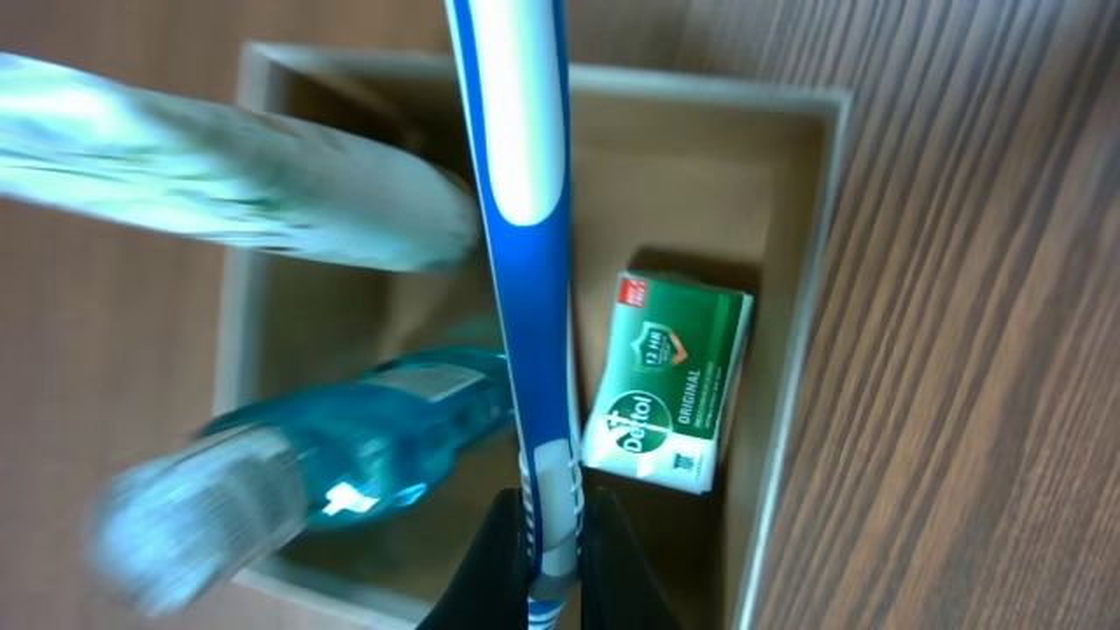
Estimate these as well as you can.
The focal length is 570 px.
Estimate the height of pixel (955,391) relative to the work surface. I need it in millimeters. 0 mm
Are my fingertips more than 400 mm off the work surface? No
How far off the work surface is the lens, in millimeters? 266 mm
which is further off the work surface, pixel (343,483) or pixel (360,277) Pixel (343,483)
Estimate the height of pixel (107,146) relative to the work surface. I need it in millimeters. 192 mm
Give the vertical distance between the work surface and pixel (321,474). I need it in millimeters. 141 mm
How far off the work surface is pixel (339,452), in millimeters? 136 mm
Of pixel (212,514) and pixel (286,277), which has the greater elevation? Pixel (212,514)
